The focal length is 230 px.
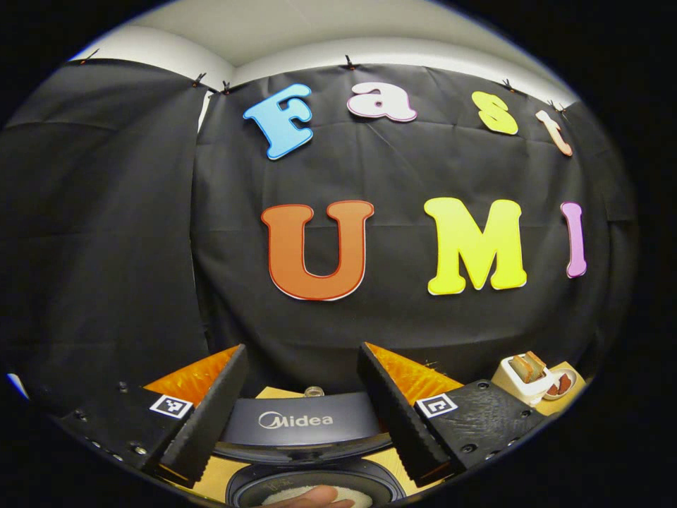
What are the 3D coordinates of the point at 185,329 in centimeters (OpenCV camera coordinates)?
(-48.4, 28.2, 55.8)

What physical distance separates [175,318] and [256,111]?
0.923m

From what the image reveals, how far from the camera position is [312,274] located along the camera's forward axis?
24.57 inches

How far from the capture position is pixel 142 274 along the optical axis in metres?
0.462

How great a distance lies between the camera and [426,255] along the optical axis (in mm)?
584

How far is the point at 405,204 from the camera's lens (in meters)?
0.604

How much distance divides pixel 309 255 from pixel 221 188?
0.411 m

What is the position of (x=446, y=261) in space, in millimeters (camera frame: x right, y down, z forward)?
(301, 23, 575)

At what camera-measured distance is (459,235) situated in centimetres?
57.4

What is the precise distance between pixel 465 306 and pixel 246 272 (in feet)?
2.181

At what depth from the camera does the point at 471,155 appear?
0.574 meters

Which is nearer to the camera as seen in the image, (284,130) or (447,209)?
(447,209)

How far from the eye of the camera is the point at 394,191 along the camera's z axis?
610 millimetres

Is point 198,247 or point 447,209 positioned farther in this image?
point 198,247

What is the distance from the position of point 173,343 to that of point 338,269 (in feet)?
1.929

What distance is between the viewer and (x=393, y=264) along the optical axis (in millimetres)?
595
